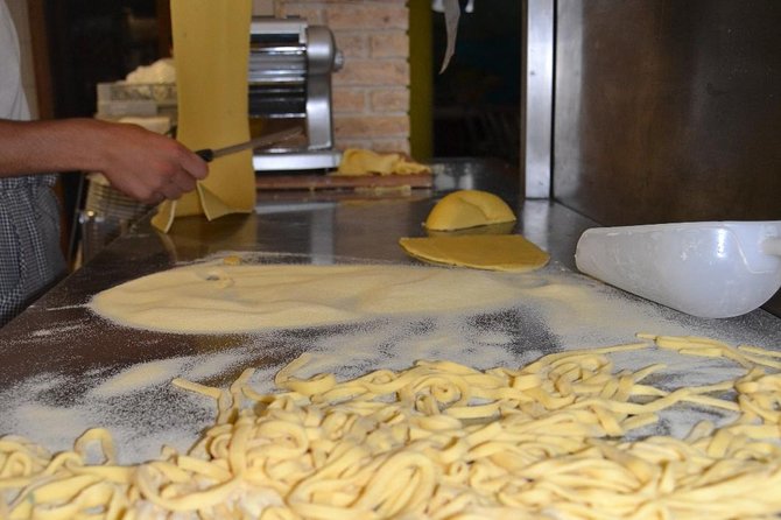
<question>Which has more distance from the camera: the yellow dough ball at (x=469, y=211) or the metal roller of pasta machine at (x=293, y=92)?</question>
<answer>the metal roller of pasta machine</answer>
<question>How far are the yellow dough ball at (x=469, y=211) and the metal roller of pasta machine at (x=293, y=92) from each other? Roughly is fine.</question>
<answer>0.57 metres</answer>
